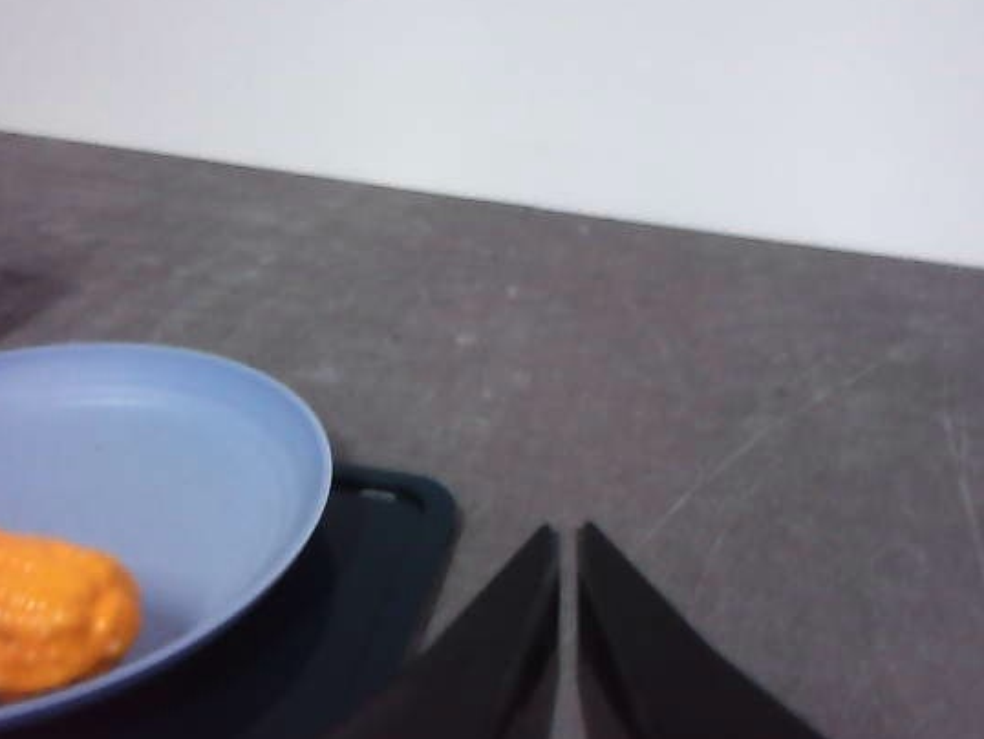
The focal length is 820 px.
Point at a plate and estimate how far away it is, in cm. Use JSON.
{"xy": [163, 463], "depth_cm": 33.9}
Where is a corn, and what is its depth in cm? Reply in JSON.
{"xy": [35, 611], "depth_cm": 21.9}
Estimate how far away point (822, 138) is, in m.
0.656
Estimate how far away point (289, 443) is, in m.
0.339
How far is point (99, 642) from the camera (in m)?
0.227
